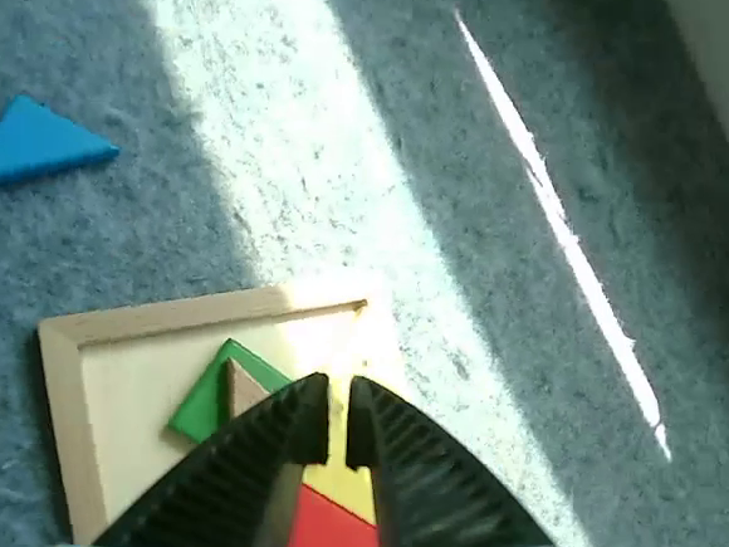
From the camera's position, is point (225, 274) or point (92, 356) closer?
point (92, 356)

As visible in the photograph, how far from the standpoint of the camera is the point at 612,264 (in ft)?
0.963

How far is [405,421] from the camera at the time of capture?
10.9 cm

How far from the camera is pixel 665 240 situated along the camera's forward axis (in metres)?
0.314

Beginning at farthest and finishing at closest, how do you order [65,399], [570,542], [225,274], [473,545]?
1. [570,542]
2. [225,274]
3. [65,399]
4. [473,545]

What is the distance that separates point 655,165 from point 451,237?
15.0 cm

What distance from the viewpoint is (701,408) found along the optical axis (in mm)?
299

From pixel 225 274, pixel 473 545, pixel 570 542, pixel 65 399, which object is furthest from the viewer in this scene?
pixel 570 542

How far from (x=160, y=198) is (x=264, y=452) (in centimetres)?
13.3

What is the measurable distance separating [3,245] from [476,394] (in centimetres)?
18.5

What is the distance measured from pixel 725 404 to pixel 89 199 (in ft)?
1.067

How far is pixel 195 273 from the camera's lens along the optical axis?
0.205 metres

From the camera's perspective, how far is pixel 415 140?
0.840 ft

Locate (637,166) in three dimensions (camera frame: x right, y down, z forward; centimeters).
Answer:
(15.2, -5.9, 31.7)

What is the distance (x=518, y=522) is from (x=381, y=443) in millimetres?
28

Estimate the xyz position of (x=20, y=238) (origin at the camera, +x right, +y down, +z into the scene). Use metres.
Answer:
(-0.111, -0.011, 0.184)

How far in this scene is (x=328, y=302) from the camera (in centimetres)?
21.7

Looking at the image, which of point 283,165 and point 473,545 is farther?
point 283,165

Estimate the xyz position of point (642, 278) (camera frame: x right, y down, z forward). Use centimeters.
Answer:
(14.7, 0.3, 30.1)

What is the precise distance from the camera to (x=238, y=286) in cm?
21.1

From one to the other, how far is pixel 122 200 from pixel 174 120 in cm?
3.6

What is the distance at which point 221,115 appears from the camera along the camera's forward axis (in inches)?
8.66

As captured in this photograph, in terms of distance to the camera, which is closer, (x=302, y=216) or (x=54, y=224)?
(x=54, y=224)
